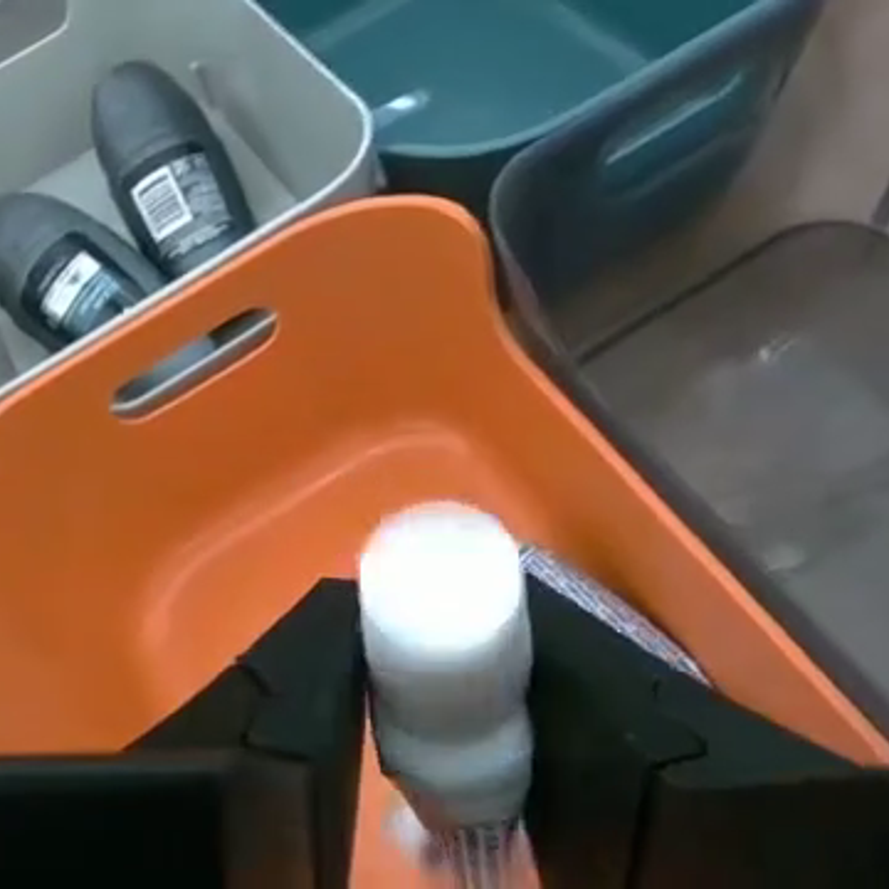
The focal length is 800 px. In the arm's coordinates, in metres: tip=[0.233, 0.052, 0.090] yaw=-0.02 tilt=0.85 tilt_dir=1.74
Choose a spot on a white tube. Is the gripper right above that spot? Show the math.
White tube: at (443, 616)
Going straight down, the gripper lands at: (421, 591)
Gap right in the image ≈ 0.005 m
Gap up in the image ≈ -0.012 m
Image right, in the arm's axes = (cos(yaw), sin(yaw)) = (cos(-0.02), sin(-0.02)) = (1.000, -0.020)
Image up, in the arm's axes = (-sin(yaw), cos(yaw)) = (0.020, 1.000)
Move = gap right * image right + gap up * image up = 0.005 * (1.000, -0.020) + (-0.012) * (0.020, 1.000) = (0.005, -0.012) m
New position = tip + move = (0.233, 0.052) + (0.005, -0.012) = (0.238, 0.040) m
Length of the move = sqrt(0.005^2 + (-0.012)^2) = 0.013 m
Lined up (within 0.02 m)? 0.013 < 0.02, so yes
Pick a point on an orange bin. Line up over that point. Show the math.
Orange bin: at (144, 569)
Going straight down, the gripper lands at: (421, 591)
Gap right in the image ≈ -0.089 m
Gap up in the image ≈ 0.041 m
Image right, in the arm's axes = (cos(yaw), sin(yaw)) = (cos(-0.02), sin(-0.02)) = (1.000, -0.020)
Image up, in the arm's axes = (-sin(yaw), cos(yaw)) = (0.020, 1.000)
Move = gap right * image right + gap up * image up = -0.089 * (1.000, -0.020) + 0.041 * (0.020, 1.000) = (-0.088, 0.043) m
New position = tip + move = (0.233, 0.052) + (-0.088, 0.043) = (0.145, 0.095) m
Length of the move = sqrt((-0.088)^2 + 0.043^2) = 0.098 m
Already lined up (within 0.02 m)? 0.098 >= 0.02, so no
